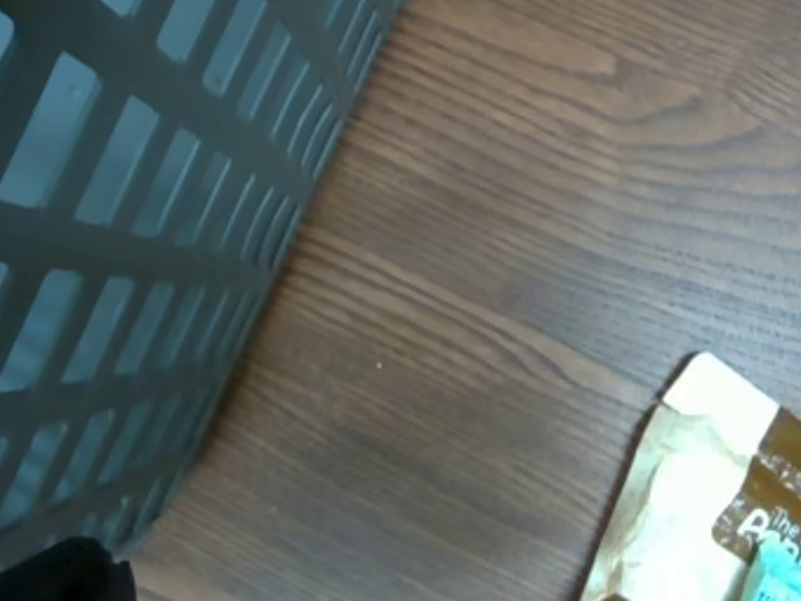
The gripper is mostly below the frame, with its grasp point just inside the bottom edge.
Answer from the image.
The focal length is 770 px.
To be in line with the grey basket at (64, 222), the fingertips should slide 9 centimeters left.
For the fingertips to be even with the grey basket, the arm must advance 8 centimeters.
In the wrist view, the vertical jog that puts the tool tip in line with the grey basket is 2 centimeters up.
